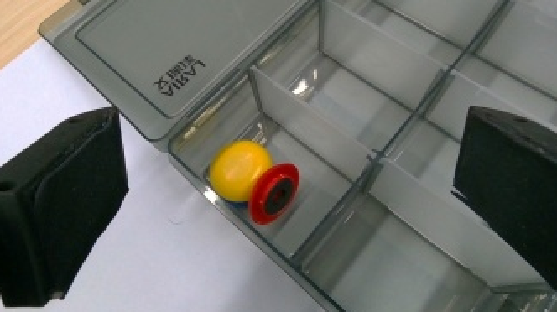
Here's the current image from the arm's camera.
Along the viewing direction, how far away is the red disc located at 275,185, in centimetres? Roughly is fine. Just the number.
15
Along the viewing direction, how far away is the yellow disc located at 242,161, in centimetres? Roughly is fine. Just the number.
16
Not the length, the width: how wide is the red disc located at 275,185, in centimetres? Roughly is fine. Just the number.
3
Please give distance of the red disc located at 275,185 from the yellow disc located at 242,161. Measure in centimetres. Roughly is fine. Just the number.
2
